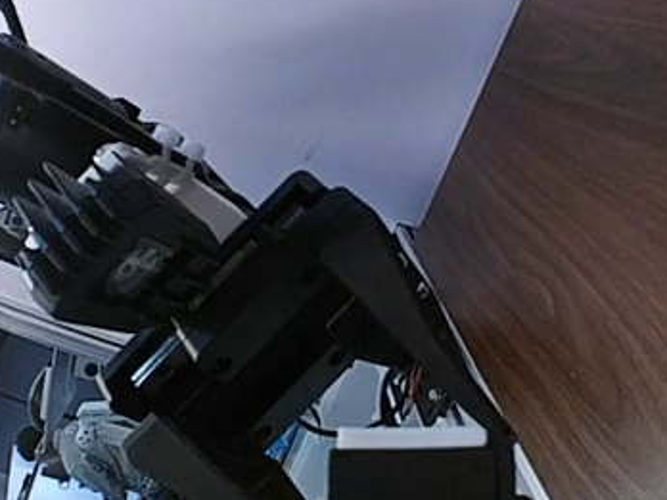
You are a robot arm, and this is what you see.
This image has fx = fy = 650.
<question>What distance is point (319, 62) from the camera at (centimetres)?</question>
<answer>72.5 cm.</answer>
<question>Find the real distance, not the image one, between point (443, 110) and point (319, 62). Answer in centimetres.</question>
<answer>16.0 cm.</answer>
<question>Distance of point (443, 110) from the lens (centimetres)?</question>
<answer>75.8 cm.</answer>
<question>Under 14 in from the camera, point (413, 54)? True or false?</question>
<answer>False.</answer>
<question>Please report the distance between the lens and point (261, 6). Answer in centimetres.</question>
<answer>69.4 cm.</answer>
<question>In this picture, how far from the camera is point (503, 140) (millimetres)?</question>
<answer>613 mm.</answer>
